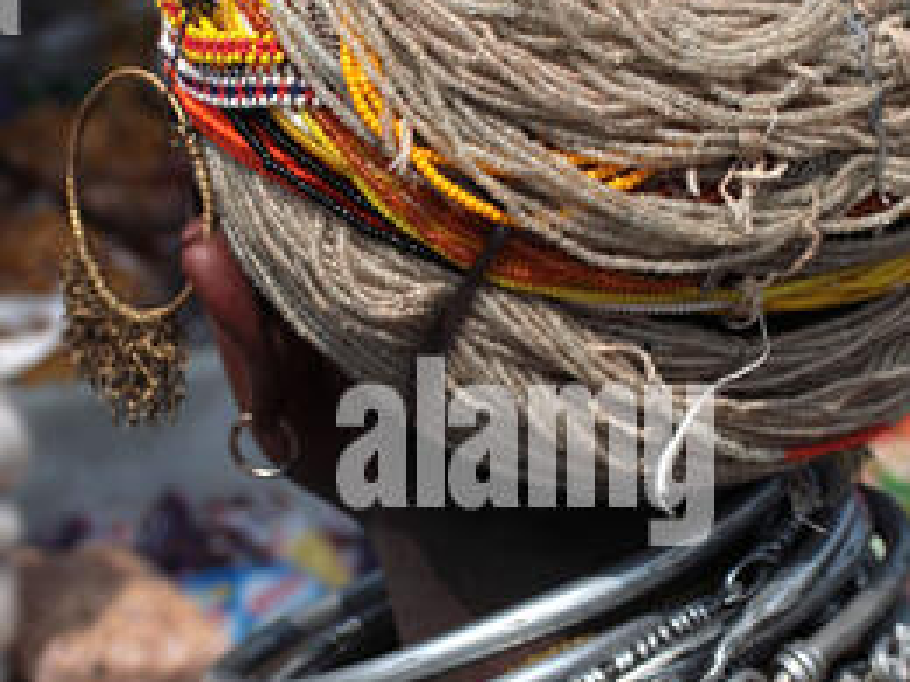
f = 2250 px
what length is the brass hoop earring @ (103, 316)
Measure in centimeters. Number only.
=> 7.5
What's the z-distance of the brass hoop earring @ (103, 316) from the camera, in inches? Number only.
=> 18.8
